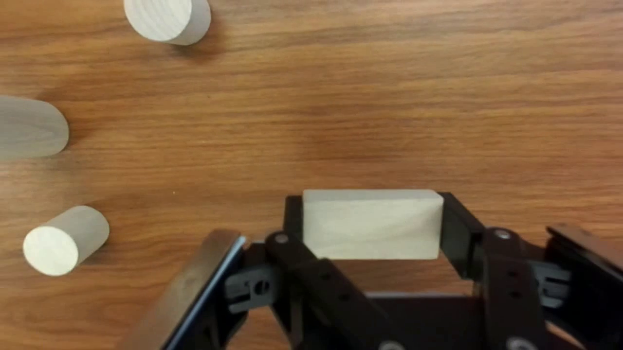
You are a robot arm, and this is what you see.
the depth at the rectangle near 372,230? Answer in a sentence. The distance between the lens and the rectangle near 372,230 is 0.155 meters.
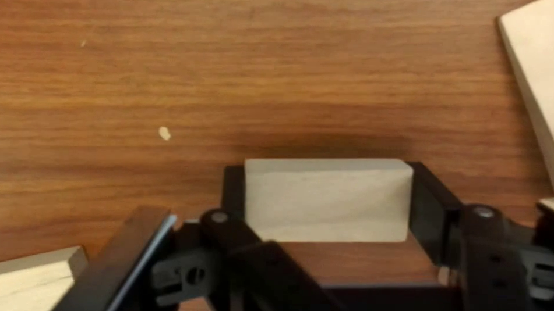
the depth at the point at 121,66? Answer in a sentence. The distance between the lens and the point at 121,66 is 0.169 meters.
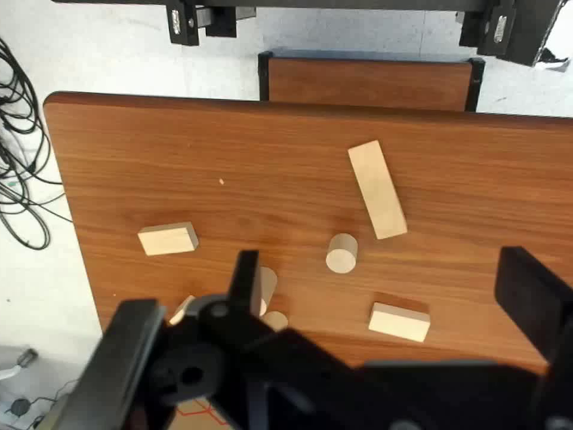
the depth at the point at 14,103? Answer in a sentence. The distance between the lens and the point at 14,103 is 1.382 meters.
